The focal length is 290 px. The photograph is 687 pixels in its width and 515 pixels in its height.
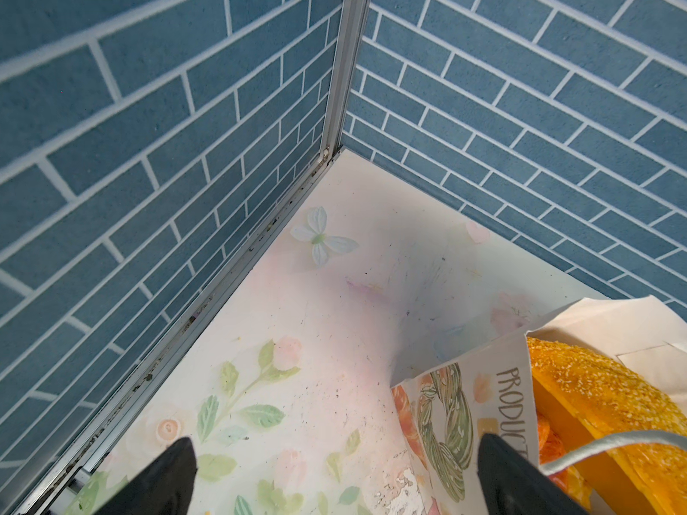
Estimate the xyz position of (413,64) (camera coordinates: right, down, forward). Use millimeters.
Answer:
(114, -295, 503)

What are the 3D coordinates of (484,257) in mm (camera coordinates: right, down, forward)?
(272, 3, 567)

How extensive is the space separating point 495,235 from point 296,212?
404 mm

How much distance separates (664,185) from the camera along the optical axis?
44.9cm

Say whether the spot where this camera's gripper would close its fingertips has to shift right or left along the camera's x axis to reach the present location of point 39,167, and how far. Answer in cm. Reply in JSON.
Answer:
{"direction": "left", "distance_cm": 19.3}

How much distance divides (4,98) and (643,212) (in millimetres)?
741

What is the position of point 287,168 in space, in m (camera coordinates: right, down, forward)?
(-0.107, -0.154, 0.555)

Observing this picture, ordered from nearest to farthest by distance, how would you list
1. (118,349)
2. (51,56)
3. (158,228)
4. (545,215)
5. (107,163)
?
(51,56)
(107,163)
(158,228)
(118,349)
(545,215)

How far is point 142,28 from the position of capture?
8.40 inches

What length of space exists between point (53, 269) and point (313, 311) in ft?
0.958

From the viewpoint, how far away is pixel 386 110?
57.7 centimetres

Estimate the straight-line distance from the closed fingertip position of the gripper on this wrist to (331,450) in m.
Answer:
0.310

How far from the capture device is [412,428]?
0.345 meters

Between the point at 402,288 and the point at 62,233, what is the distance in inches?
16.65

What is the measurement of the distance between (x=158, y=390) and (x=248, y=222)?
27.6 cm

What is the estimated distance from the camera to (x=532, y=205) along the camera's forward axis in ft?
1.844

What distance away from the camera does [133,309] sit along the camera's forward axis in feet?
1.077

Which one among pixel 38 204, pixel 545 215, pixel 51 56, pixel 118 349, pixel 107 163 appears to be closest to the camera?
pixel 51 56

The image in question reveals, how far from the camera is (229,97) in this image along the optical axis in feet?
1.061

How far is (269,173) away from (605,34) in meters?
0.472

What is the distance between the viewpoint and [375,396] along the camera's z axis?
1.292ft

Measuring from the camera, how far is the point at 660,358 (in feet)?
0.656

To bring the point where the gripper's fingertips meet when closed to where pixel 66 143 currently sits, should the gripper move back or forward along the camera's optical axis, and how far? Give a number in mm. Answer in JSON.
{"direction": "forward", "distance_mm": 106}

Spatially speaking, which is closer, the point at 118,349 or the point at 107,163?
the point at 107,163

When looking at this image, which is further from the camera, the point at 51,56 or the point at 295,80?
the point at 295,80

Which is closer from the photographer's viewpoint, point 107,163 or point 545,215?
point 107,163

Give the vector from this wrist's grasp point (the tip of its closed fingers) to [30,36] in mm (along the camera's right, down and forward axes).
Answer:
(-166, -170, 72)
